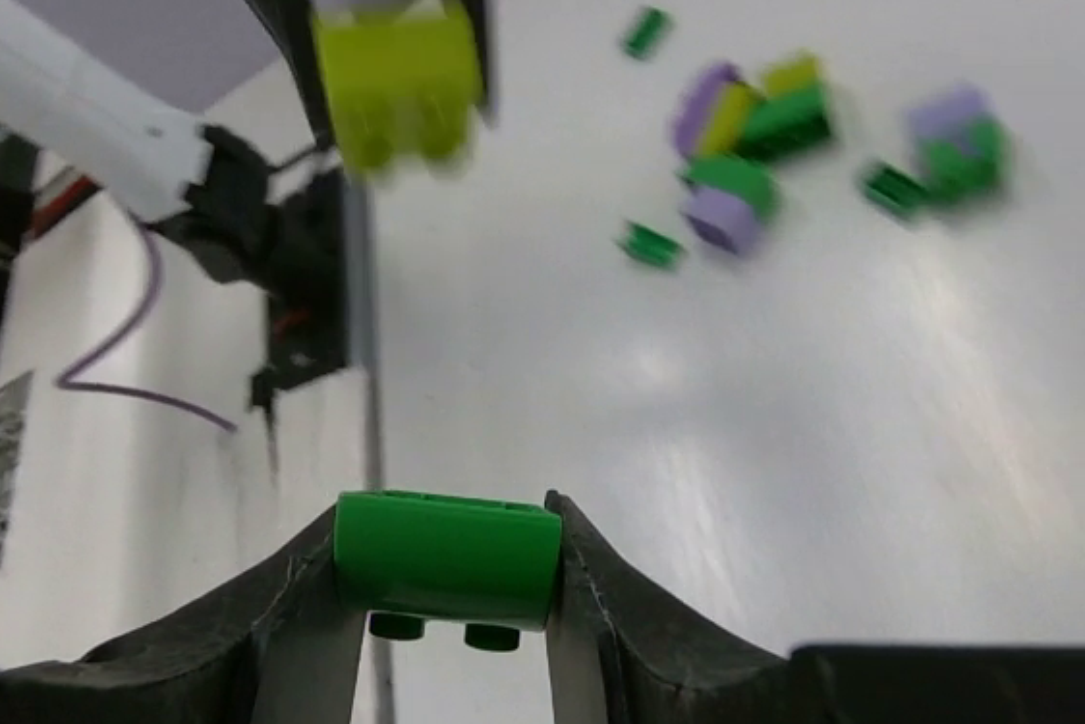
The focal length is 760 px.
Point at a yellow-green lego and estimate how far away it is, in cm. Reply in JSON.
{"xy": [400, 72], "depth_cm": 15.4}
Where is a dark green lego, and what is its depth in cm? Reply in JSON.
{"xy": [790, 122], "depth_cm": 40.3}
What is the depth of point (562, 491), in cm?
44.2
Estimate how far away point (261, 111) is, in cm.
76.6
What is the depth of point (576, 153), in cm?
51.8
